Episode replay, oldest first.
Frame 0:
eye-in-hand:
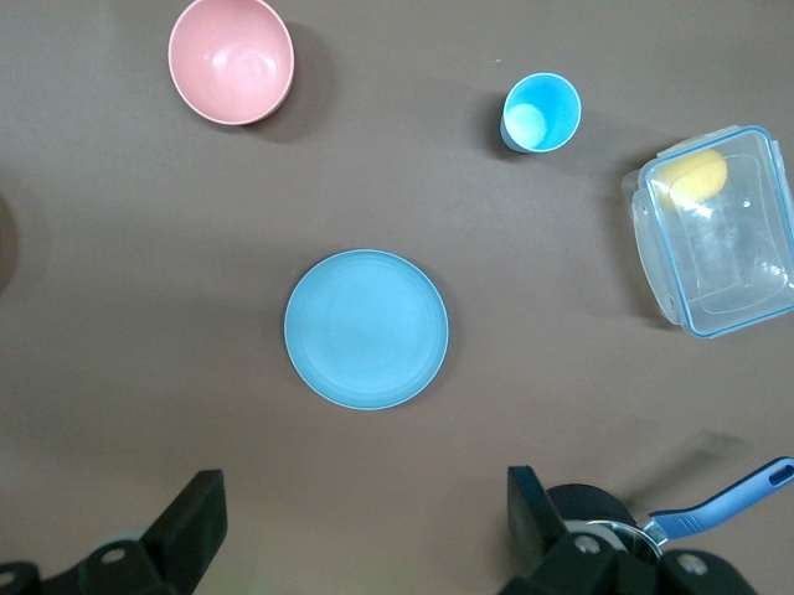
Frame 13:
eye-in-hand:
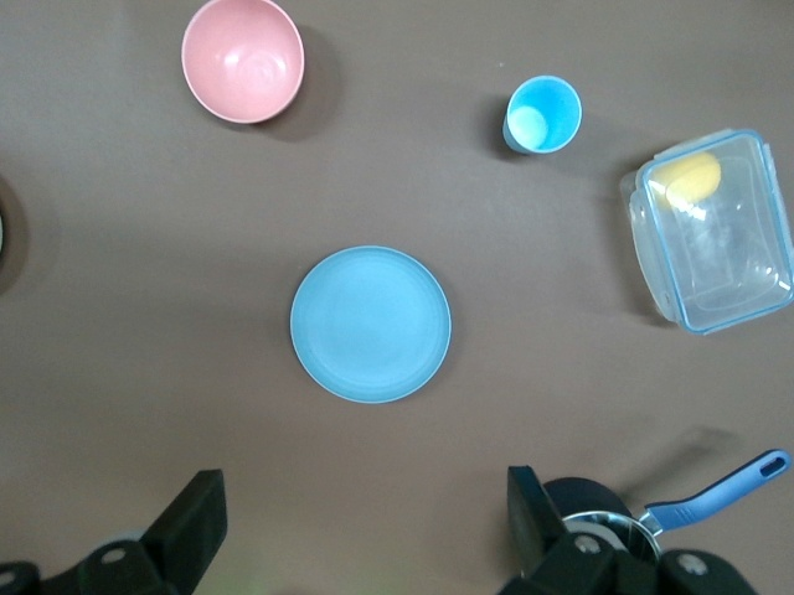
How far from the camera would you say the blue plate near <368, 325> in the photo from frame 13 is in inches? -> Close to 24.4 in.
